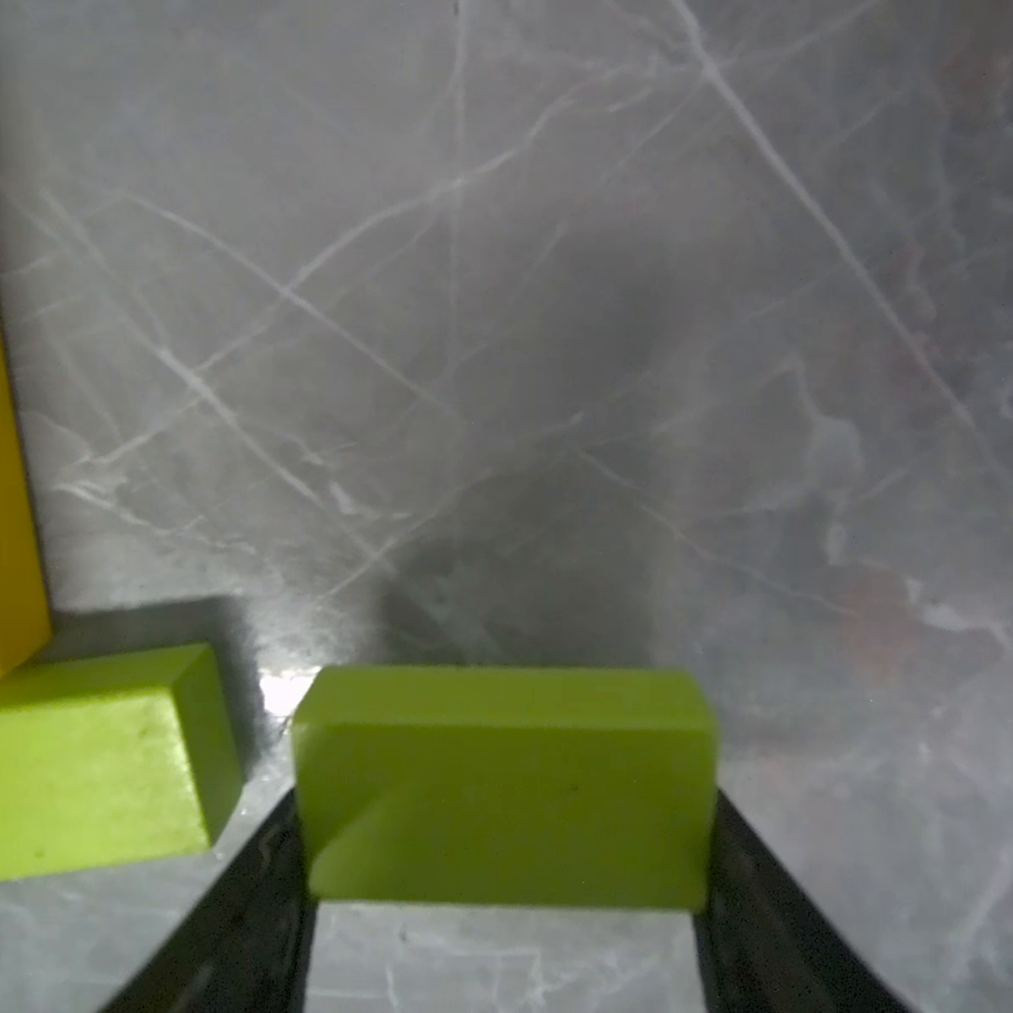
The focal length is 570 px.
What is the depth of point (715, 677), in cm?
11.1
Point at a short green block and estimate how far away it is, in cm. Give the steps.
Pixel: (75, 765)
Edges: (8, 678), (35, 874)
Span in pixels = sqrt((35 - 8)^2 + (874 - 678)^2) = 198 px
Actual span: about 3.2 cm
Depth = focal length * actual span / span in pixels = 570 * 3.2 / 198 = 9.2 cm
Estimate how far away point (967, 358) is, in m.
0.101
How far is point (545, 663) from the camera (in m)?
0.109
